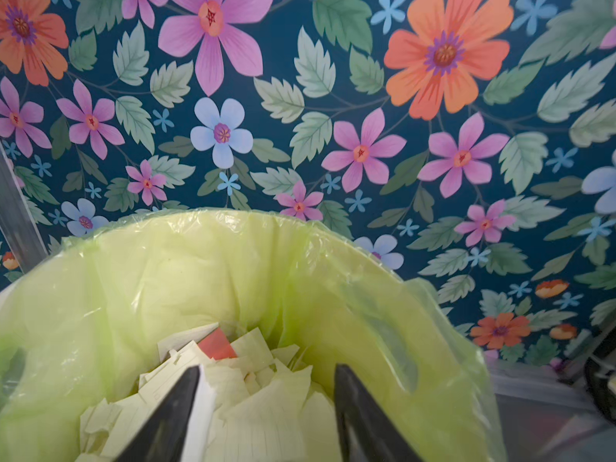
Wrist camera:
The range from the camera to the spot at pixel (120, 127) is thirteen inches.
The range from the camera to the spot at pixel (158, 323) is ten inches.
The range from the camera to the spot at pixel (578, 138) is fourteen inches.
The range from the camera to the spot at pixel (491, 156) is fourteen inches.
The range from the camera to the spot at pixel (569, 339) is twenty inches.
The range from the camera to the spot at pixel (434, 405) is five inches.
